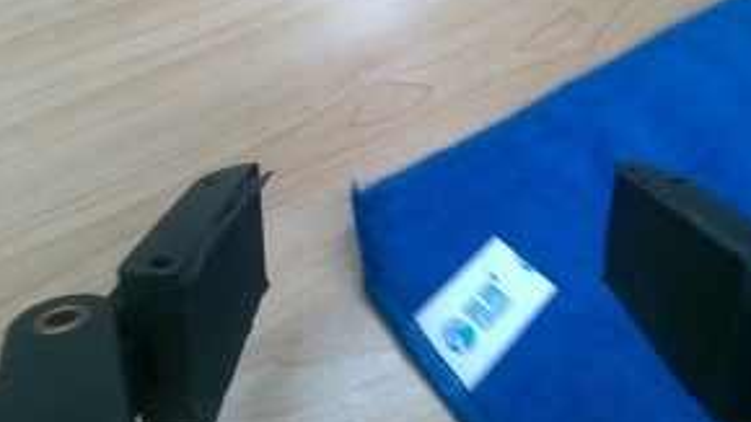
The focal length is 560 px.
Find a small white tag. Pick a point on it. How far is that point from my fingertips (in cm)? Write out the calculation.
Where the fingertips would meet: pixel (424, 205), depth ≈ 11.4 cm
Small white tag: pixel (477, 317), depth ≈ 14.3 cm
Ahead = object depth − fingertip depth = 14.3 − 11.4 = 2.9 cm
Right of the fingertips ≈ 1.6 cm
Down from the fingertips ≈ 3.0 cm
Straight-line distance = √(ahead² + right² + down²) = √(2.9² + 1.6² + 3.0²) = 4.5 cm
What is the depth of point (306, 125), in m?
0.174
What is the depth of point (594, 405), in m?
0.132
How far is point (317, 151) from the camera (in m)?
0.169
